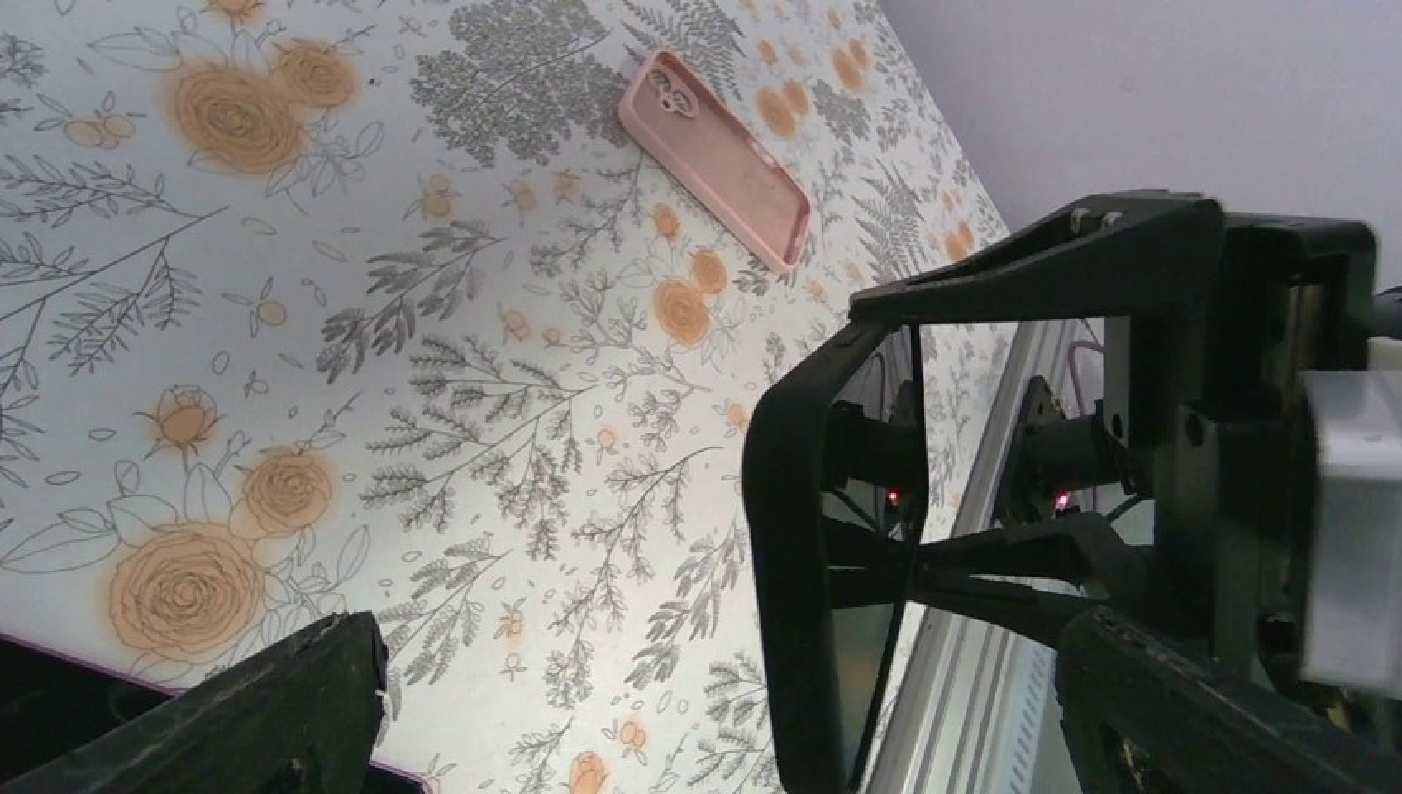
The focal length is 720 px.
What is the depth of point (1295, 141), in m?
0.680
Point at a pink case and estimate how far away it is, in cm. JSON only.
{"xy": [683, 124], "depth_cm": 44.7}
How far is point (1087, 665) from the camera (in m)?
0.087
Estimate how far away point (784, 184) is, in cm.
50.3
